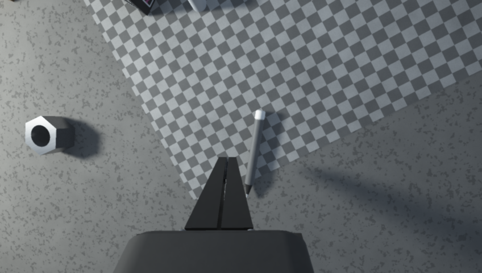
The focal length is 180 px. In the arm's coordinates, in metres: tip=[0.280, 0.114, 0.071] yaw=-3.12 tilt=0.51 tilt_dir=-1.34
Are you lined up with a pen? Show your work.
Pen: pixel (254, 150)
Spot straight below the gripper: (233, 152)
Error right in the image ≈ 0.023 m
Error up in the image ≈ 0.005 m
Image right, in the arm's axes = (cos(yaw), sin(yaw)) = (cos(-3.12), sin(-3.12)) = (-1.000, -0.022)
Image up, in the arm's axes = (-sin(yaw), cos(yaw)) = (0.022, -1.000)
Move = error right · image right + error up · image up = 0.023 · (-1.000, -0.022) + 0.005 · (0.022, -1.000) = (-0.023, -0.006) m
New position = tip + move = (0.280, 0.114) + (-0.023, -0.006) = (0.257, 0.108) m
Distance to move = √((-0.023)² + (-0.006)²) = 0.024 m
Lined up (within 0.02 m)? 0.024 ≥ 0.02, so no
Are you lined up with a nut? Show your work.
Nut: pixel (41, 135)
Spot straight below the gripper: (233, 152)
Error right in the image ≈ -0.225 m
Error up in the image ≈ 0.019 m
Image right, in the arm's axes = (cos(yaw), sin(yaw)) = (cos(-3.12), sin(-3.12)) = (-1.000, -0.022)
Image up, in the arm's axes = (-sin(yaw), cos(yaw)) = (0.022, -1.000)
Move = error right · image right + error up · image up = -0.225 · (-1.000, -0.022) + 0.019 · (0.022, -1.000) = (0.225, -0.014) m
New position = tip + move = (0.280, 0.114) + (0.225, -0.014) = (0.505, 0.100) m
Distance to move = √(0.225² + (-0.014)²) = 0.225 m
Lined up (within 0.02 m)? 0.225 ≥ 0.02, so no
